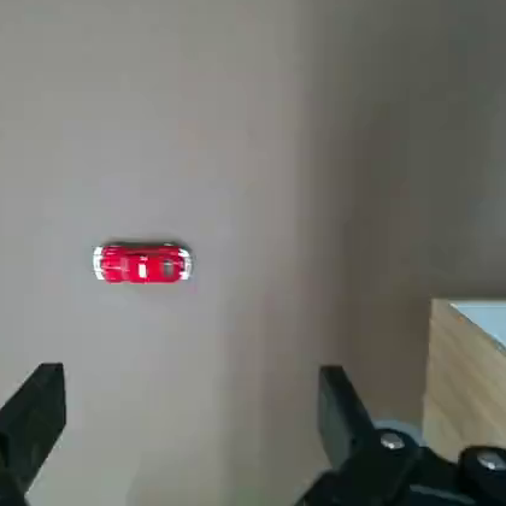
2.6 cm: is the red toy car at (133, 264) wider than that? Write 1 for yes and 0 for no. 1
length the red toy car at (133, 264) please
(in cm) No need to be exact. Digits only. 12
